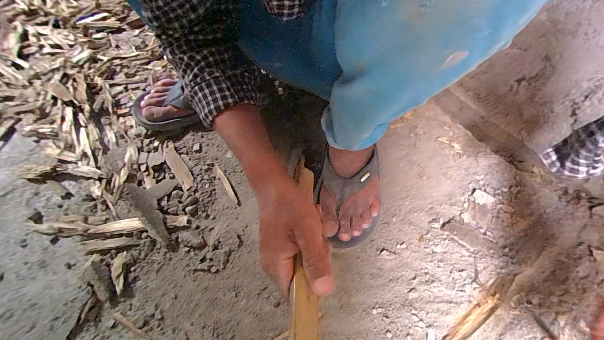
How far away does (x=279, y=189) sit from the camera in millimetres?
261

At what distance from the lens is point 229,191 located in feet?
1.510

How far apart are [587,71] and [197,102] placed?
0.573 metres

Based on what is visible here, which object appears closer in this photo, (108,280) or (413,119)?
(108,280)

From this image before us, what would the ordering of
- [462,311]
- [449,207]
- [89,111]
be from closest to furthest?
[462,311]
[449,207]
[89,111]

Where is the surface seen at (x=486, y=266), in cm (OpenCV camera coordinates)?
(28.7, 15.0, 39.9)

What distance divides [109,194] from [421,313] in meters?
0.542

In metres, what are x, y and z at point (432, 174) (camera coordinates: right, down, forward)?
(0.243, 0.008, 0.479)

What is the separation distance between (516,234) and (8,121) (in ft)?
3.377

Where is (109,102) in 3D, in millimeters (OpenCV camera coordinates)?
(-418, -146, 556)

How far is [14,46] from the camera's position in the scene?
2.185 ft

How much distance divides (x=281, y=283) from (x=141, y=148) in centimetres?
41.7

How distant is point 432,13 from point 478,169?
450 mm

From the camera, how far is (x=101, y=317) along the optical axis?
0.374m

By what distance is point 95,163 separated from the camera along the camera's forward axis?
1.601 ft

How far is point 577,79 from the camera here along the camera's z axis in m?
0.407

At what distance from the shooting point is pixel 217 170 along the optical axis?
0.479 meters

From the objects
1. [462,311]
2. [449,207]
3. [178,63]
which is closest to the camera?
[178,63]

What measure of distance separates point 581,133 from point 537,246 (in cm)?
25.4

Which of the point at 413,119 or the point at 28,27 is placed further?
the point at 28,27

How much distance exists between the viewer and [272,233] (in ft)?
0.806

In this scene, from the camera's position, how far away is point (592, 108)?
1.353 ft

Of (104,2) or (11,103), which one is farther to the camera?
(104,2)
